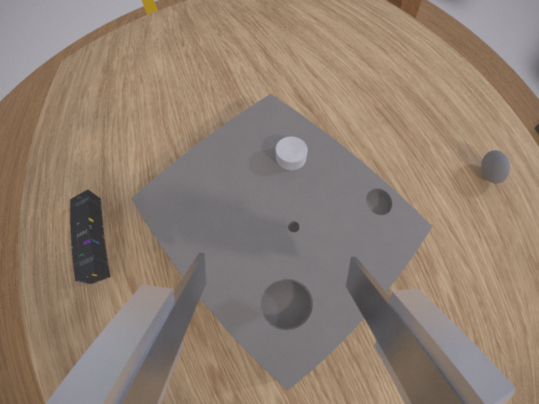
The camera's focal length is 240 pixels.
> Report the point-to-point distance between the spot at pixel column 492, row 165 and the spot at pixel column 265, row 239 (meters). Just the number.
0.281
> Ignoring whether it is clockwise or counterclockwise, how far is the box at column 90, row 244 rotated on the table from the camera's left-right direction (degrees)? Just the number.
68
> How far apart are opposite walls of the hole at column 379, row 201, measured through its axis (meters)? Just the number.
0.024
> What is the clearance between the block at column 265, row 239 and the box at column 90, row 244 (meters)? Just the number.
0.059
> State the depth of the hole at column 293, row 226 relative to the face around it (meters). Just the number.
0.006
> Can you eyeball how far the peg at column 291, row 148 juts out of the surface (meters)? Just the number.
0.012
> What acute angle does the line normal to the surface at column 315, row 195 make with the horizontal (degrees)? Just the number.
90
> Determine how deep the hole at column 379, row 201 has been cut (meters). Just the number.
0.009
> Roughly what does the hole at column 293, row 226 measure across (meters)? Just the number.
0.009
